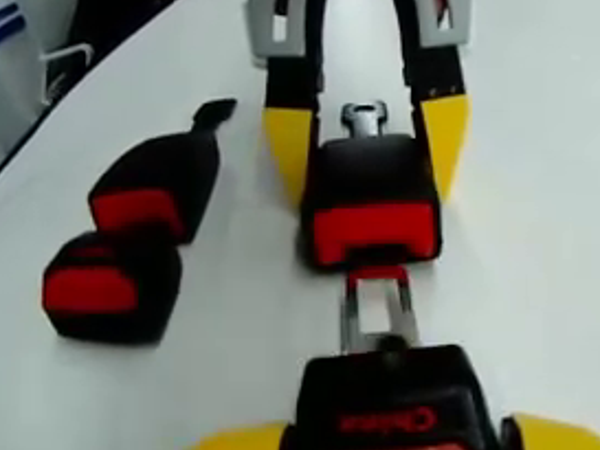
The z-distance from the camera to pixel column 190, row 66 is 41.8cm.
The estimated depth of pixel column 519, row 273 from the camera is 16.1cm.
Between pixel column 227, row 398 and pixel column 346, row 429, the object deeper in the scene is pixel column 227, row 398.
The estimated depth of pixel column 363, row 323 from the camera is 15.5cm.
Along the camera's viewing axis, pixel column 420, row 102 is 17.8cm out.
The real-world distance between pixel column 519, row 273 and pixel column 363, row 323 is approximately 6.3cm.
Relative to the camera, pixel column 207, row 211 sits at a depth of 22.4cm.
